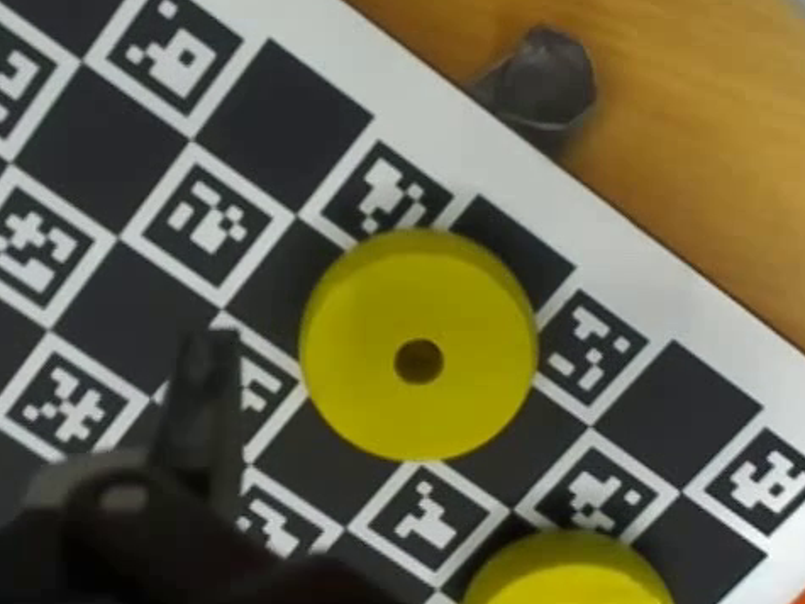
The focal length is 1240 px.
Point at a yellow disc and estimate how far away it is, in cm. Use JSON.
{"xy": [417, 319], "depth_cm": 18.9}
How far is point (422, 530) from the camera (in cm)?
21.1
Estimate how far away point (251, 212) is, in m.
0.19
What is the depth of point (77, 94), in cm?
18.8
